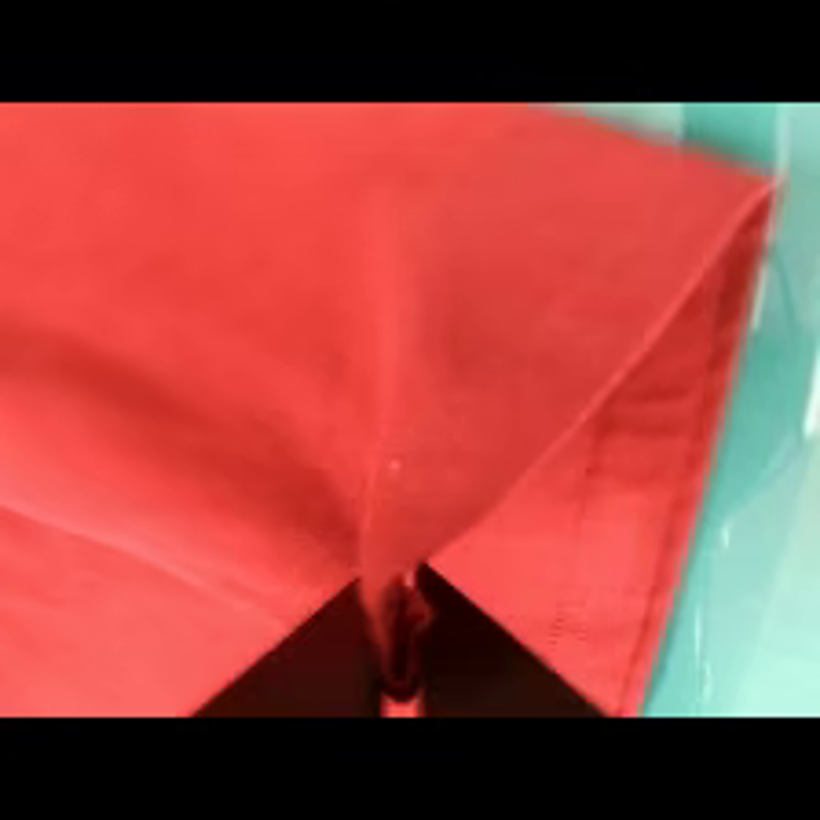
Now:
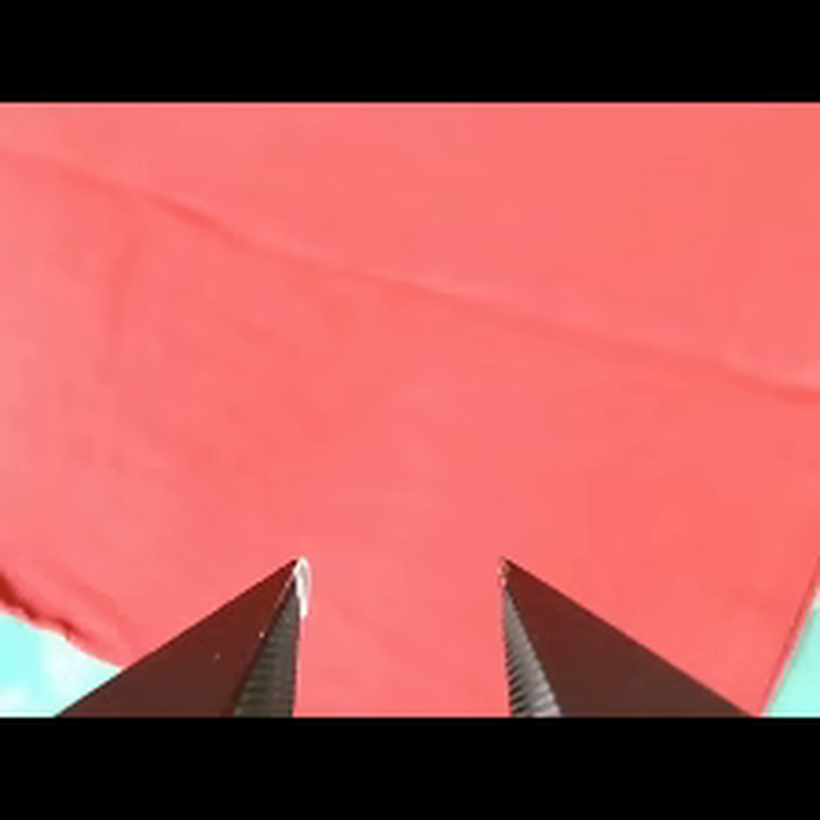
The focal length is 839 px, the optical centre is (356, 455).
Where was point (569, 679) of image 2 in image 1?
on the gripper
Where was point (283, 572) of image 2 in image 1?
on the gripper
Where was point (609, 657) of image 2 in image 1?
on the gripper
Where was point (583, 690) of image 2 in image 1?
on the gripper
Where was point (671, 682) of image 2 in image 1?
on the gripper
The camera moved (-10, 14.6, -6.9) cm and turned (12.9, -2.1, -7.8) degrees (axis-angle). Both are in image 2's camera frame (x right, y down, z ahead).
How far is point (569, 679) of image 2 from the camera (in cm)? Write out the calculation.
Same point in image 1: it moves with the camera, so can't triangulate
Depth ≈ 11.7 cm
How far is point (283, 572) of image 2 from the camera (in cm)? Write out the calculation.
Same point in image 1: it moves with the camera, so can't triangulate
Depth ≈ 16.0 cm
